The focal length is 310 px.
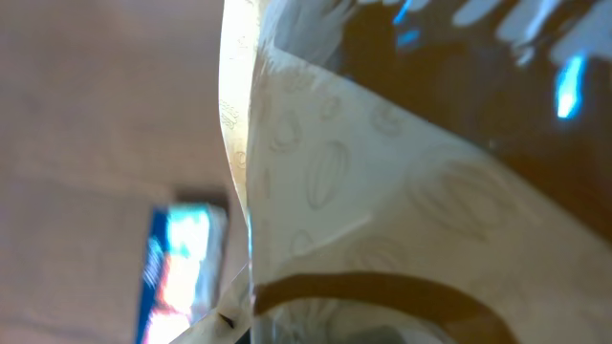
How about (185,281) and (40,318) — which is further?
(40,318)

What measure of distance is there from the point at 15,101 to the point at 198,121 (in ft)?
1.01

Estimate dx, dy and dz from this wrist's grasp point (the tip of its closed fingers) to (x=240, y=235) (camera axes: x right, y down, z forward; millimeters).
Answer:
(-85, 47, 300)

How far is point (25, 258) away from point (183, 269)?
264 mm

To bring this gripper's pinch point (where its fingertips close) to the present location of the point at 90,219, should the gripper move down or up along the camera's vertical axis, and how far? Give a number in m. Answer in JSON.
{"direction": "down", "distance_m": 0.031}

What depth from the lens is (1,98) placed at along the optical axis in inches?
19.10

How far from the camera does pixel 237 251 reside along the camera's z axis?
39.0 centimetres

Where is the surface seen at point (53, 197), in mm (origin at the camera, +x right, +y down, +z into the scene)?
(-361, 35, 435)

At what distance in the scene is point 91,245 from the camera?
16.21 inches

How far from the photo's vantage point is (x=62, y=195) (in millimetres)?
434

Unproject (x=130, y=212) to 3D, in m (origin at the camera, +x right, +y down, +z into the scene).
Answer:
(-0.240, 0.054, 0.417)

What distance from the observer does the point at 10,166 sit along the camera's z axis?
0.45 metres

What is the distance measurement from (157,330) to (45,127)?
36.5cm

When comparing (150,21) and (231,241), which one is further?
(150,21)

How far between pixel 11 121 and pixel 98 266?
0.28m

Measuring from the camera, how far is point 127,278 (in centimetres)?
39.6

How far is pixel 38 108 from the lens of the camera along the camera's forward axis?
47.4 cm

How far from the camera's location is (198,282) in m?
0.33

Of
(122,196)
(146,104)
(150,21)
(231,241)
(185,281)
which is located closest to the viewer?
(185,281)

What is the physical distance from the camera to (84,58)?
488 millimetres

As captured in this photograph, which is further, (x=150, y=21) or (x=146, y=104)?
(x=150, y=21)

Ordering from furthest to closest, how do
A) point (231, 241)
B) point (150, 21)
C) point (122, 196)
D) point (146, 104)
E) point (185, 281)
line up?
1. point (150, 21)
2. point (146, 104)
3. point (122, 196)
4. point (231, 241)
5. point (185, 281)

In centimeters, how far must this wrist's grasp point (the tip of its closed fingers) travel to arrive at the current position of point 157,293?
29.7

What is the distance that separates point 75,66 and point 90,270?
319 millimetres

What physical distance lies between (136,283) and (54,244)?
0.14 m

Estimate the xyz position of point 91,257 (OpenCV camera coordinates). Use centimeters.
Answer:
(-28.8, 11.3, 40.8)
